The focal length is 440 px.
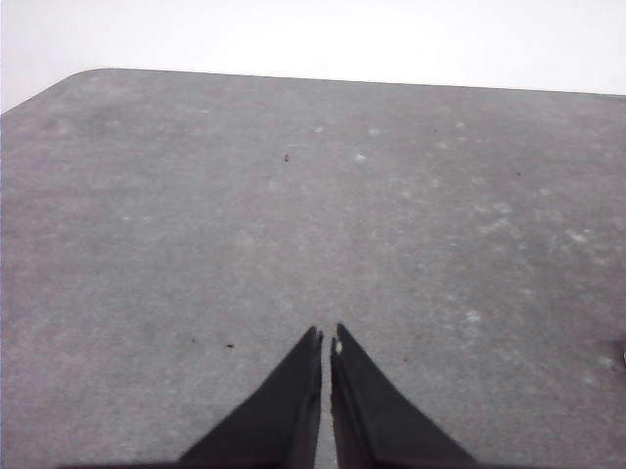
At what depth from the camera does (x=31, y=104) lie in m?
0.556

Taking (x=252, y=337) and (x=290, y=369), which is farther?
(x=252, y=337)

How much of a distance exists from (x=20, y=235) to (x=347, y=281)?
0.814ft

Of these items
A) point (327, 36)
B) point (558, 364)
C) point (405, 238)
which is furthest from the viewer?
point (327, 36)

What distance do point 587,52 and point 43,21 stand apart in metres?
0.798

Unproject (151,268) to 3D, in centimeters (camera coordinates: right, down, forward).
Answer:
(-12.2, 2.4, 31.1)

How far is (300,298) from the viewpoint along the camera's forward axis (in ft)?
0.961

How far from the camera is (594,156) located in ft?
1.647

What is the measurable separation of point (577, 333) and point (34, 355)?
12.62 inches

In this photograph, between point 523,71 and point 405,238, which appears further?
point 523,71

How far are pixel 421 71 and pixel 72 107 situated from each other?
484mm

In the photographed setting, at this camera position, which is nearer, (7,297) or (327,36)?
(7,297)

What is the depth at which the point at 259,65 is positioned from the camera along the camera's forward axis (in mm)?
680

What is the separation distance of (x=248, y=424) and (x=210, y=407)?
0.165 m

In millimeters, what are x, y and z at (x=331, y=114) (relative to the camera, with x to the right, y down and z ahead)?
(7, -154, 573)

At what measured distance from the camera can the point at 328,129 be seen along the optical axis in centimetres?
53.4

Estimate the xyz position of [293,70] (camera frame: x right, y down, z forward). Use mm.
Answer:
(-49, -250, 683)

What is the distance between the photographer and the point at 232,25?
2.126 ft

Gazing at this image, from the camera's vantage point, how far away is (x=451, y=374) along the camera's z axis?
0.818 ft

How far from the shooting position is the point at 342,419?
3.70 inches

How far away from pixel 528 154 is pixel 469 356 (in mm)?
318

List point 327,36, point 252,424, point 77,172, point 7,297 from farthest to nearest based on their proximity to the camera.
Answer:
1. point 327,36
2. point 77,172
3. point 7,297
4. point 252,424

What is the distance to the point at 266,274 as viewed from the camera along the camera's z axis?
1.024 feet
